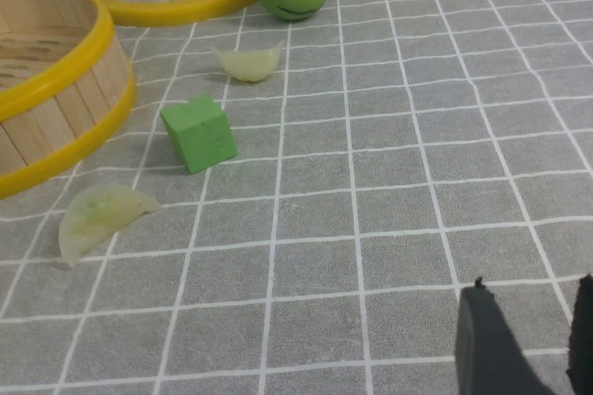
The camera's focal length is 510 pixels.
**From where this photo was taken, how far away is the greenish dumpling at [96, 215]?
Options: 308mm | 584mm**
308mm

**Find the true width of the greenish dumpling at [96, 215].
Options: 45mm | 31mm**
31mm

